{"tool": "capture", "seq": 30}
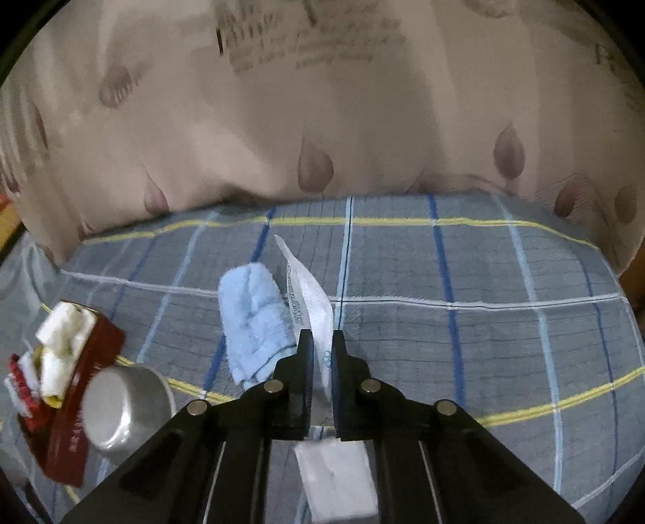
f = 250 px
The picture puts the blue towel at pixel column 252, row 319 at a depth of 189 mm.
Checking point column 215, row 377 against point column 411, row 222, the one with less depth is point column 215, row 377.
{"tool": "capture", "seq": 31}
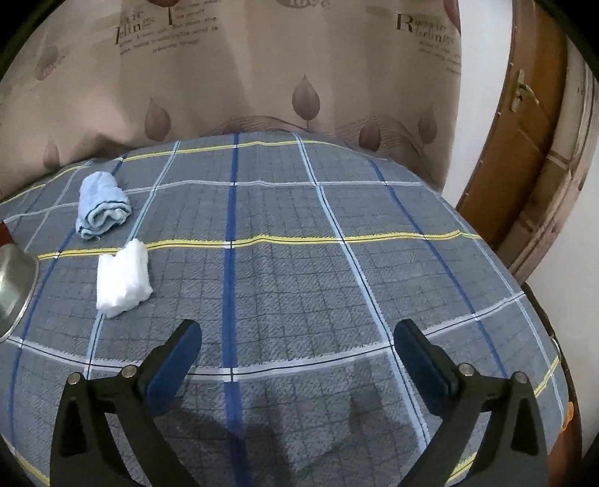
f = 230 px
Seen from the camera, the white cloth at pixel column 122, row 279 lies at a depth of 127 mm.
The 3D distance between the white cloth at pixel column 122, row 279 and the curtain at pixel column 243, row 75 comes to 340 mm.
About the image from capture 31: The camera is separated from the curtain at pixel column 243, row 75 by 278 mm.
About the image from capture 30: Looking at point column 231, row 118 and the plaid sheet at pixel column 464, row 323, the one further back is point column 231, row 118.
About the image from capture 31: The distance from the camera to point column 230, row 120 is 340 mm.
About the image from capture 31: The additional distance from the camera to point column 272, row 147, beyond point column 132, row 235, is 151 mm.
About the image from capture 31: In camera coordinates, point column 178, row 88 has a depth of 265 mm.
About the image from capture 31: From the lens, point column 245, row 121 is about 350 mm away.
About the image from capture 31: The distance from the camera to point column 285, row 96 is 345 mm.
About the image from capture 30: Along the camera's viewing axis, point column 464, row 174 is 265 mm out.
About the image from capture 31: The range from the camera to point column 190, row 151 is 314 mm.
